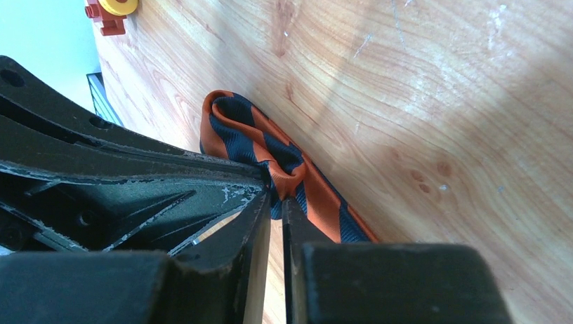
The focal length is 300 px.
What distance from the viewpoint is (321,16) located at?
119 mm

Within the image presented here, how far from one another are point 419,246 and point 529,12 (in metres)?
0.075

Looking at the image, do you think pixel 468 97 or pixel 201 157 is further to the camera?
pixel 201 157

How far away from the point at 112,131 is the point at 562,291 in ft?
0.568

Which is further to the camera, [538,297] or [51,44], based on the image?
[51,44]

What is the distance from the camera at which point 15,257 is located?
0.034 m

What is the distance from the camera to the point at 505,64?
80 millimetres

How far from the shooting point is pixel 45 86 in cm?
12.5

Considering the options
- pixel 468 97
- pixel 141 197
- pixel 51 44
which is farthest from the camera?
pixel 51 44

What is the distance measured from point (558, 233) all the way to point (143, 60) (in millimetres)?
315

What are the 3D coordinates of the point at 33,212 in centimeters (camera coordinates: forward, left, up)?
(11.2, 9.5, -1.9)

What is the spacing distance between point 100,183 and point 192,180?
34 millimetres

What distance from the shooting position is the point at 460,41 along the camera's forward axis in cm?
8.6

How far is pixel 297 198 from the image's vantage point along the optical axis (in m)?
0.148

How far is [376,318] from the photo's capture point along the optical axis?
2.9 cm

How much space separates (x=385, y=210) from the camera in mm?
129

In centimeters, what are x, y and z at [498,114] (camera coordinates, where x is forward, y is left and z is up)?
(8.5, -6.1, 1.4)

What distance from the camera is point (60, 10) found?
0.408 meters

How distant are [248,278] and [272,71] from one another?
102mm

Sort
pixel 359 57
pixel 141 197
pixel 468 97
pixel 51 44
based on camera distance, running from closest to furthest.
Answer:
pixel 468 97 < pixel 359 57 < pixel 141 197 < pixel 51 44

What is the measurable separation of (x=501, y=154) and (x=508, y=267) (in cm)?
3.9

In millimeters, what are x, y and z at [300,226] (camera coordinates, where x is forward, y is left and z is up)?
(99, -5, -21)

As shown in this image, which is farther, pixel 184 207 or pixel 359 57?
pixel 184 207
